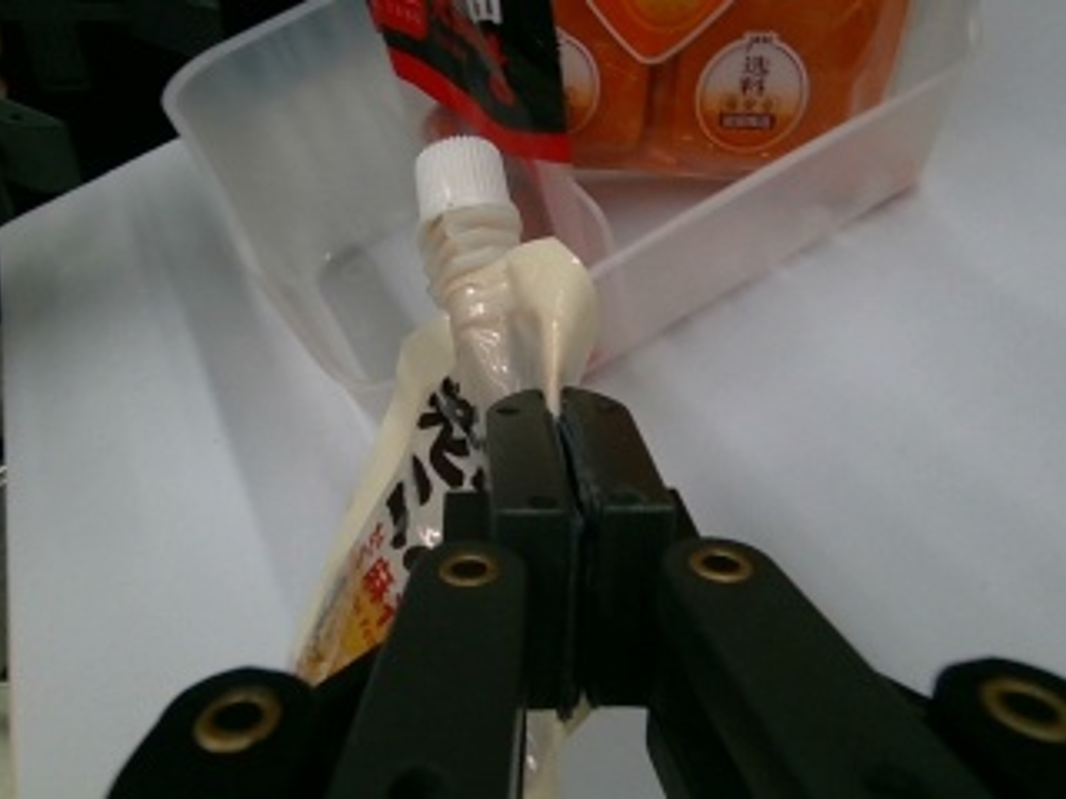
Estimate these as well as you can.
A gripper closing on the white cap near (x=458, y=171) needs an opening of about 2 cm.
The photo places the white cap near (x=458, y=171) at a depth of 17 cm.
